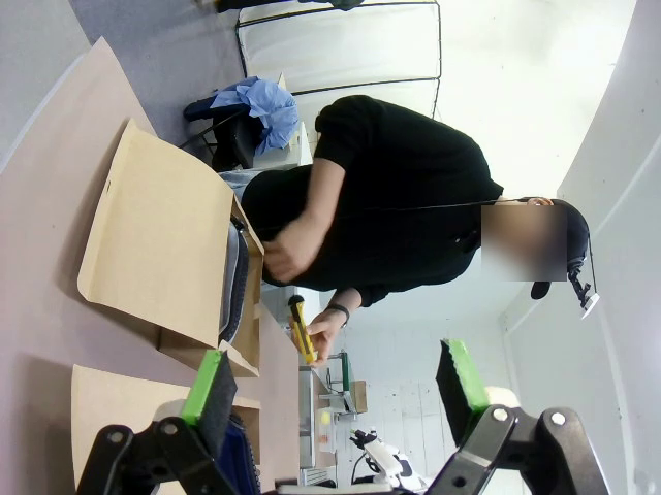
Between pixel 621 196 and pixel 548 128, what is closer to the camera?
pixel 621 196

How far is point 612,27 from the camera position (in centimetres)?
188.2

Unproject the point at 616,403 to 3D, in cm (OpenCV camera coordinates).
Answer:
(209.8, 110.7, 201.0)

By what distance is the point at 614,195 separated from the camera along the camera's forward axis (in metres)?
2.347

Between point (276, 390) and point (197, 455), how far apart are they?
0.932m

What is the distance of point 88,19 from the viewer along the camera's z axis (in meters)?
1.046

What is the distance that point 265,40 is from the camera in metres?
2.604

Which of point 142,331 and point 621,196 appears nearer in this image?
point 142,331

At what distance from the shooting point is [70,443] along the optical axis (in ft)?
0.814

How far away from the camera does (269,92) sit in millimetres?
1966

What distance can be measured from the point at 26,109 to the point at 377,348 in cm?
364.0

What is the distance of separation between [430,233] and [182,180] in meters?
0.583

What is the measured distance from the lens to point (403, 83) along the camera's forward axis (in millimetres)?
2765

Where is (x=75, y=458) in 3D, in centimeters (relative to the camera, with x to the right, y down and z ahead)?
(-18.6, 15.1, 19.9)

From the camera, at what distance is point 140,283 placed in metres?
0.354

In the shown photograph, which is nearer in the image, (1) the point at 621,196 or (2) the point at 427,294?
(1) the point at 621,196

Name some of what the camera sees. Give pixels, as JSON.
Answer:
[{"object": "yellow utility knife", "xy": [300, 331]}]

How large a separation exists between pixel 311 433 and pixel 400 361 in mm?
1995
